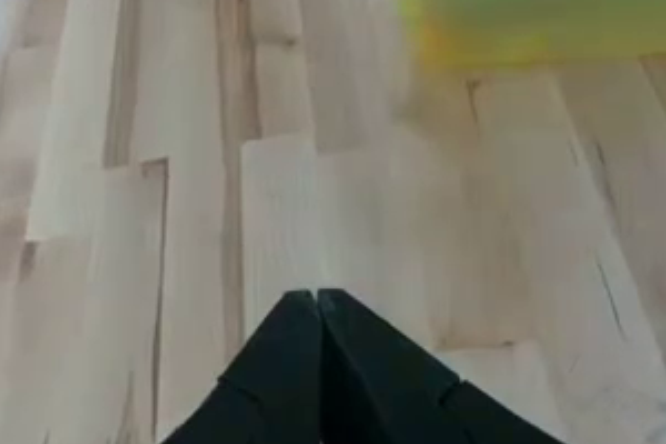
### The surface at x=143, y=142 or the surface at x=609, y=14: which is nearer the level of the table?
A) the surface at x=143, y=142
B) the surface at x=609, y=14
A

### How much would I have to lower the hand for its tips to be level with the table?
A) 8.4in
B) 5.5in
A

